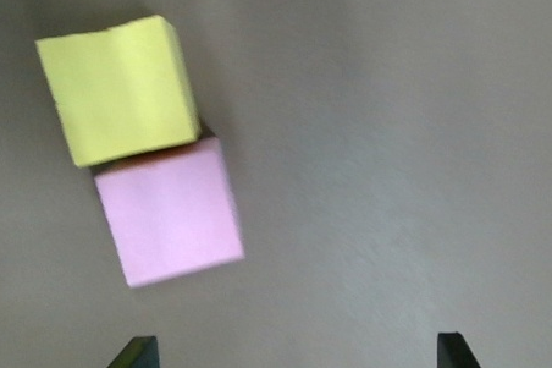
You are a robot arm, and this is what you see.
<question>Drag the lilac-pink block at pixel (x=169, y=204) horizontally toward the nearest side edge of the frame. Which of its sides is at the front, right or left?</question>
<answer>Left</answer>
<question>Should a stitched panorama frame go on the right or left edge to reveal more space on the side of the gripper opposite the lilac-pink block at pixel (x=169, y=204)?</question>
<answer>Right</answer>
